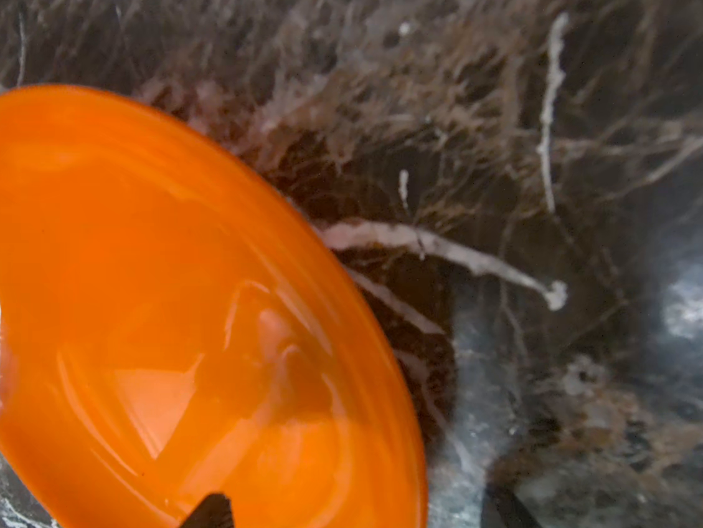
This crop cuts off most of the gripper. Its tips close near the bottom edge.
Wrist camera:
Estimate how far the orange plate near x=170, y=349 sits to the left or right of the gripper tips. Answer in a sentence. Seen from the wrist camera, the orange plate near x=170, y=349 is offset from the fingertips by 5.0 cm left.
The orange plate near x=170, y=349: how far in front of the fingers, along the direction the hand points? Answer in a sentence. Along the gripper's pointing direction, the orange plate near x=170, y=349 lies ahead of the fingertips by 3.2 cm.
